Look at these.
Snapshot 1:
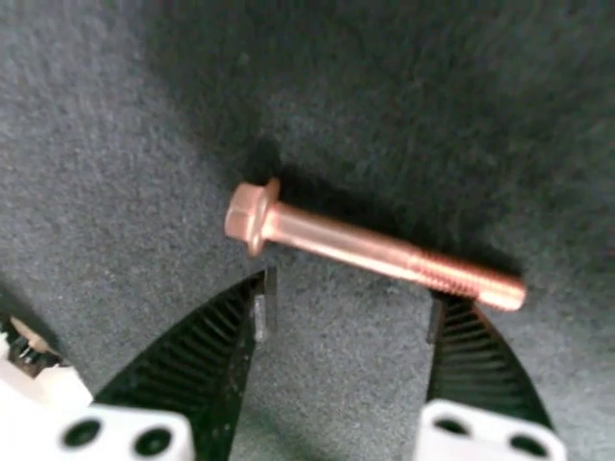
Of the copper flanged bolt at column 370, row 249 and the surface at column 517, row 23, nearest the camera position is the surface at column 517, row 23.
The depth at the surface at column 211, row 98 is 0.103 m.
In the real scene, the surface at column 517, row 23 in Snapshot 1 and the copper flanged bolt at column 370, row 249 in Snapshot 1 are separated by 0.054 m, point to point.
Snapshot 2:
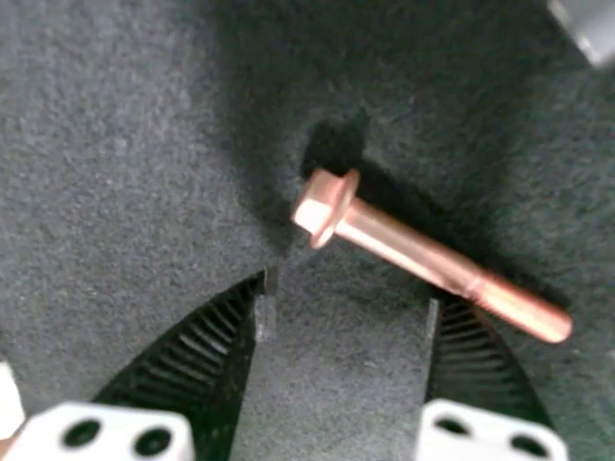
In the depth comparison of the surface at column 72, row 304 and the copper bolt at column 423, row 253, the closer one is the copper bolt at column 423, row 253.
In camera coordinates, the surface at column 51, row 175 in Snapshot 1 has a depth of 0.138 m.
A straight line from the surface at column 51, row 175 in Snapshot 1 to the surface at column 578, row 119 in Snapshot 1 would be 0.142 m long.
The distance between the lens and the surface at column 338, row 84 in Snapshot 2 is 0.093 m.
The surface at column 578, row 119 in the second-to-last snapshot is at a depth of 0.080 m.
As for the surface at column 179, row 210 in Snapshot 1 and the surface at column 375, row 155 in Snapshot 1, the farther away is the surface at column 179, row 210 in Snapshot 1.
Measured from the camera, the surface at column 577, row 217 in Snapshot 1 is 0.092 m away.
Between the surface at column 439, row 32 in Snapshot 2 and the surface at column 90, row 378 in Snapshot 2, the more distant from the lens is the surface at column 90, row 378 in Snapshot 2.
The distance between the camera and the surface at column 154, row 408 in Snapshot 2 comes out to 0.081 m.
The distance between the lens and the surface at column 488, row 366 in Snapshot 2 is 0.089 m.
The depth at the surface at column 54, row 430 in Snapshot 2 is 0.071 m.
